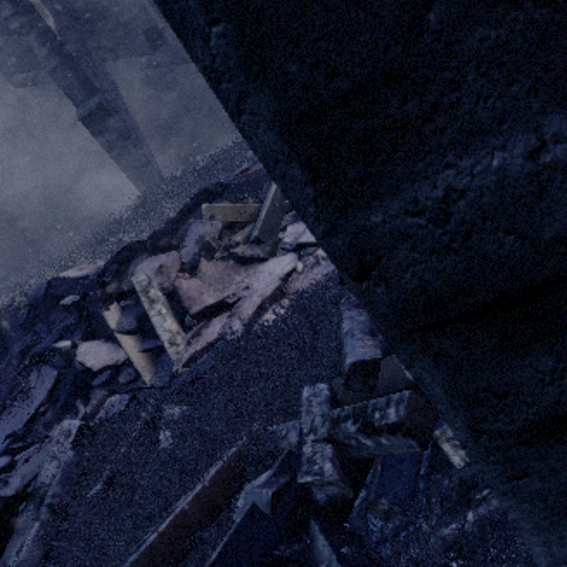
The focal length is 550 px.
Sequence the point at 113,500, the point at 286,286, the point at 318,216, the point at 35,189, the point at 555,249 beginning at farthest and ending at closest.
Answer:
the point at 35,189 > the point at 286,286 > the point at 113,500 > the point at 318,216 > the point at 555,249

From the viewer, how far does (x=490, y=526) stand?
2.05 m

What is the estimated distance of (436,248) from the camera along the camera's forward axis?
780 millimetres

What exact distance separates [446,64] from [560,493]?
37.1 inches

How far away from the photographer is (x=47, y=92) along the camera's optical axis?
43.5ft

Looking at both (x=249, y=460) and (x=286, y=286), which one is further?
(x=286, y=286)

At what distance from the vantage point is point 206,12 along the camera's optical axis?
742mm

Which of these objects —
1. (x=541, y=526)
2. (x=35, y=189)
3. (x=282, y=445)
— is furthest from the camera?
(x=35, y=189)

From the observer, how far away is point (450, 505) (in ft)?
7.54

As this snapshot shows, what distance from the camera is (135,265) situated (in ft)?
22.0

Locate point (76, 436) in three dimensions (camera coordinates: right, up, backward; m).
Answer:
(-1.57, -1.23, -4.49)

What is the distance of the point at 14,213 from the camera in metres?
14.6

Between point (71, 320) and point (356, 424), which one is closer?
point (356, 424)

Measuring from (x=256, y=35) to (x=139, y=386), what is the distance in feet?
16.1

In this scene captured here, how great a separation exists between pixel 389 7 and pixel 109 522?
3504 millimetres

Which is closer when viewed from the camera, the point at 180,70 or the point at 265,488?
the point at 265,488

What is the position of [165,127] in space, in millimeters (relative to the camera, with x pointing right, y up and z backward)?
(-2492, 3376, -13427)

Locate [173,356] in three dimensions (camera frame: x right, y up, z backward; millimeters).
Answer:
(-950, -702, -5174)

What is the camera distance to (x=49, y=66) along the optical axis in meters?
11.8

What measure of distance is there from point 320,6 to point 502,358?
2.06 ft

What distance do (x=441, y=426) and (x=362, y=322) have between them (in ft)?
4.74

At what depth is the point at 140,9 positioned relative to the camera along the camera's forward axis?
1240 centimetres

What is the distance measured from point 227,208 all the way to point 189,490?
427 cm
